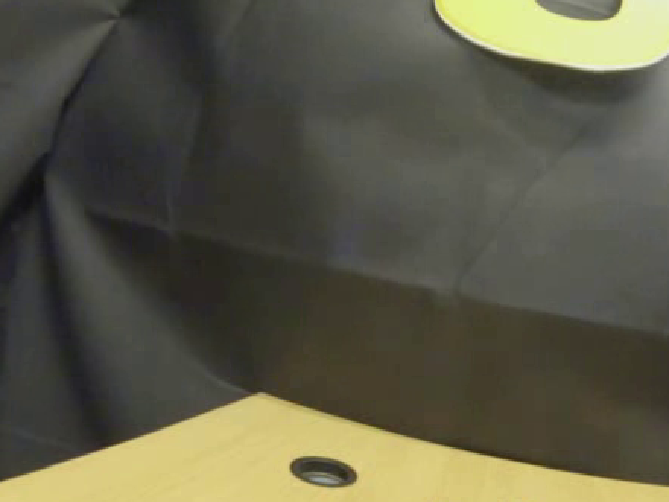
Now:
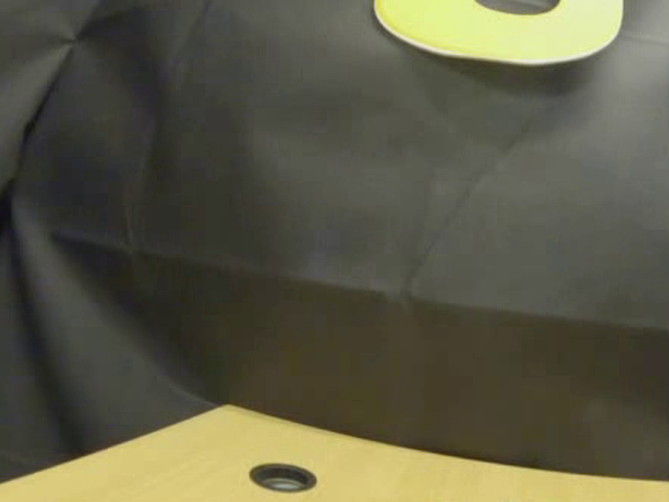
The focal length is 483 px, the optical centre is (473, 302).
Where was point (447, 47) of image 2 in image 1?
[509, 48]
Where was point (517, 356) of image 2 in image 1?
[560, 360]
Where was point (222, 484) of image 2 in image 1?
[261, 477]
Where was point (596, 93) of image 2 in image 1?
[650, 103]
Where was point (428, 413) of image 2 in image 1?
[466, 411]
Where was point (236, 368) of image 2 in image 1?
[274, 358]
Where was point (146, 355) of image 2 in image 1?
[180, 339]
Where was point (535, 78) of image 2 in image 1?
[592, 84]
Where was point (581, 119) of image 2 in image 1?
[635, 128]
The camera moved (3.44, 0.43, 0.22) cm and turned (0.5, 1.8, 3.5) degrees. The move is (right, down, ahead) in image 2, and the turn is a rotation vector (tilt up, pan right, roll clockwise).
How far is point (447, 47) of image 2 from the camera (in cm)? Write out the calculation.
In image 1: (509, 48)
Lens distortion: too large to triangulate
Estimated depth ~ 49.8 cm
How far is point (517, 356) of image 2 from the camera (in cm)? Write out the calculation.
In image 1: (560, 360)
Lens distortion: too large to triangulate
Estimated depth ~ 51.0 cm
